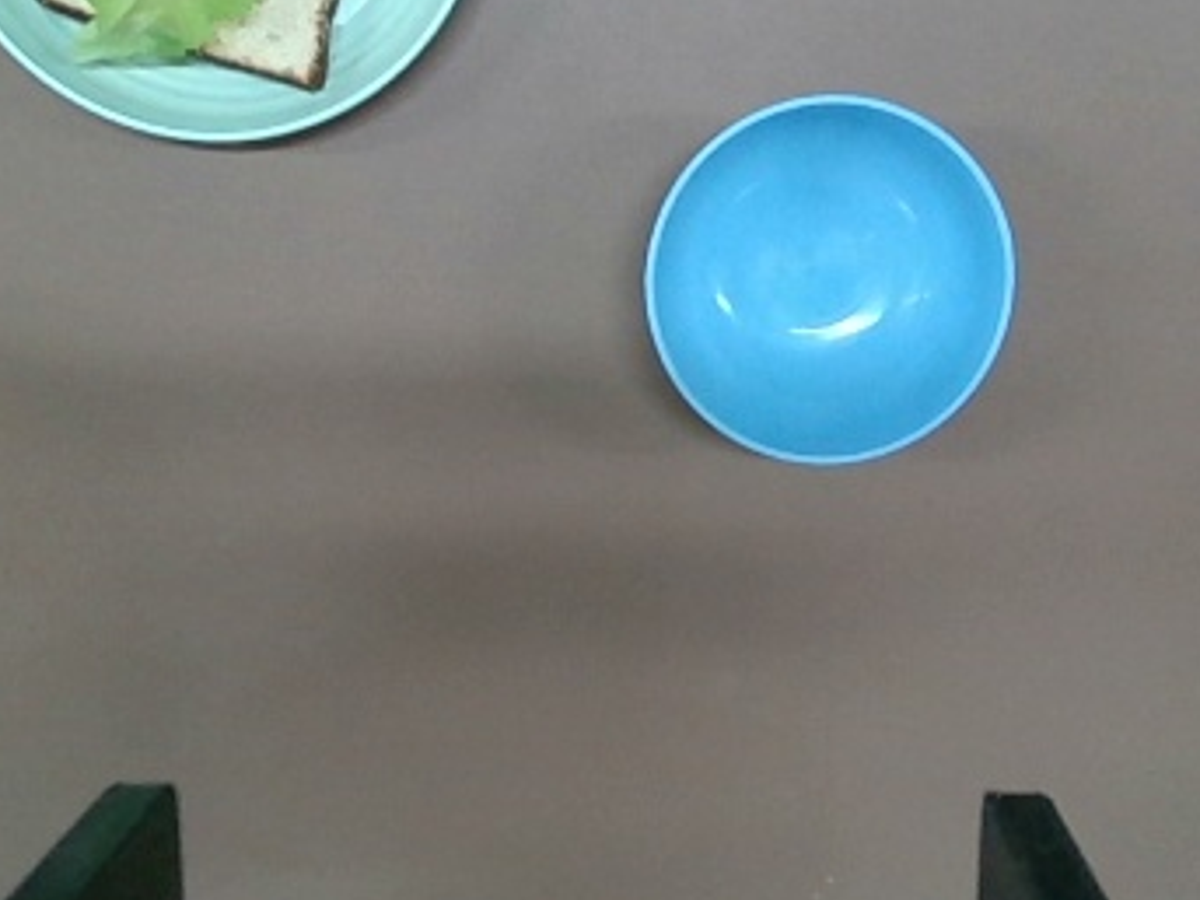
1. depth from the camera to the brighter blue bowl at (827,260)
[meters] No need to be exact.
0.53 m.
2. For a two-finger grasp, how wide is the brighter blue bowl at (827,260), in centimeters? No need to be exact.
14 cm.
